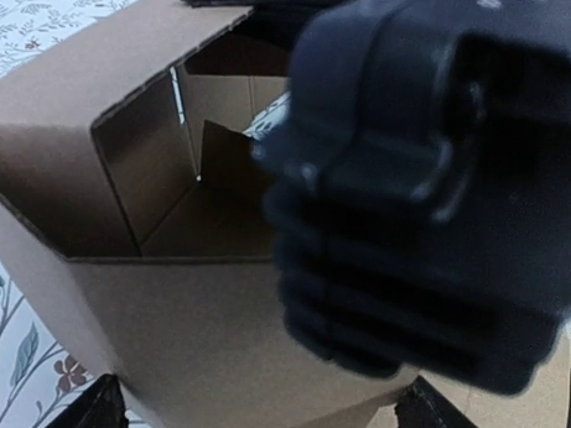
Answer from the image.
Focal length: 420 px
If the gripper has to reach the paper box at <72, 116>, which way should it move vertically in the image, up or down?
Answer: up
To reach the paper box at <72, 116>, does the cardboard at <527, 424> need to go left or right, judging by the image?
Answer: left
Thinking about the cardboard at <527, 424>, would the paper box at <72, 116> need to go farther away from the camera or closer to the camera to end up in the same spot?
Answer: farther
Looking at the frame, which way is the paper box at <72, 116> from the cardboard at <527, 424>, up or down?
Answer: up
